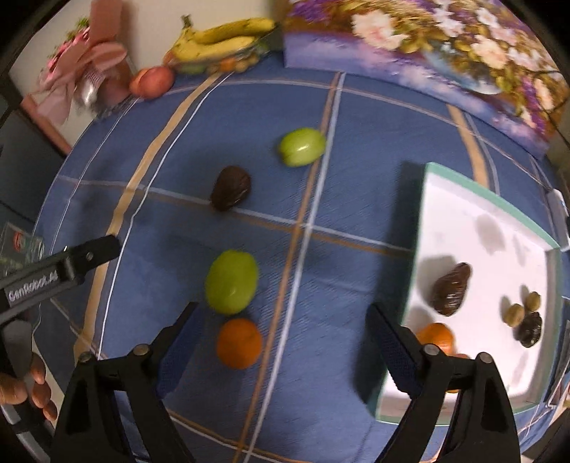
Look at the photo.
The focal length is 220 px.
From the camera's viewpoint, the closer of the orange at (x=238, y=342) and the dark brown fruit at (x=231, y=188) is the orange.
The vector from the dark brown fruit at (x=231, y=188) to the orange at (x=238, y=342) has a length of 128 millimeters.
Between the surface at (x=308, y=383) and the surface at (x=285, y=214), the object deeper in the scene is the surface at (x=285, y=214).
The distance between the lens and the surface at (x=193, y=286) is 183 millimeters.
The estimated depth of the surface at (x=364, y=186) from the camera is 197 millimeters.
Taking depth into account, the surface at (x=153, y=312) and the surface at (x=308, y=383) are 157 millimeters apart.
